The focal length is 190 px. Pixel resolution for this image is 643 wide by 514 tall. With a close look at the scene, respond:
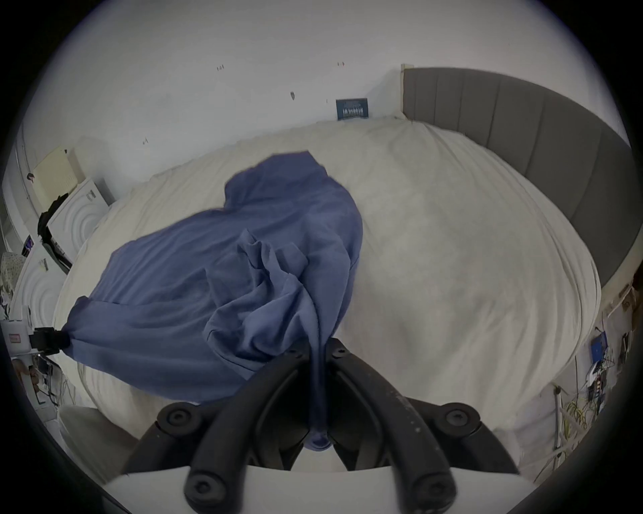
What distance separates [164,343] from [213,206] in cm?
27.7

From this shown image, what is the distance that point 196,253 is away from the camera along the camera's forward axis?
24.6 cm

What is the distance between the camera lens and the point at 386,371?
138mm

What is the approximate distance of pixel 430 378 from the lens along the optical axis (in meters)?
0.125

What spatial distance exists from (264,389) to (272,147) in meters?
0.661

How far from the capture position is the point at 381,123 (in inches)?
25.51

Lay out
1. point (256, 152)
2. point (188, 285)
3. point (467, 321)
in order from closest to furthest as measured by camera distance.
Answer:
point (467, 321) < point (188, 285) < point (256, 152)

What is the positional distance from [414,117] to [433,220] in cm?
78.2

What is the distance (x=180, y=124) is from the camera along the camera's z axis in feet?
2.337

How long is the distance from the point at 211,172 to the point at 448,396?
709 millimetres

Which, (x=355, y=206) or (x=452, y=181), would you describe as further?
(x=452, y=181)

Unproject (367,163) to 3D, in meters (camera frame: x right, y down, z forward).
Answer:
(0.098, -0.201, 0.366)

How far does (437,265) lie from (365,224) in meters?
0.109

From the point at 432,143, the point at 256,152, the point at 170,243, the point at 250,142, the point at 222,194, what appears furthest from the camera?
the point at 250,142

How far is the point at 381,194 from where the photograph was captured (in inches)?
11.38

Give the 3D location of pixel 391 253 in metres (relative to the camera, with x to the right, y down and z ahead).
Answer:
(0.083, -0.005, 0.214)

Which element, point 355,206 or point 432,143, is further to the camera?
point 432,143

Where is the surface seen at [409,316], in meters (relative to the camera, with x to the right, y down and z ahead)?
(0.083, 0.055, 0.163)

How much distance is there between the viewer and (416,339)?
14.8 centimetres

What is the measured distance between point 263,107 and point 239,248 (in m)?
0.973

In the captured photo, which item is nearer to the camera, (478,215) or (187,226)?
(478,215)

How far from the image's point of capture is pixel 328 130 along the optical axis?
629 mm

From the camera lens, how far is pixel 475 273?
17.3cm
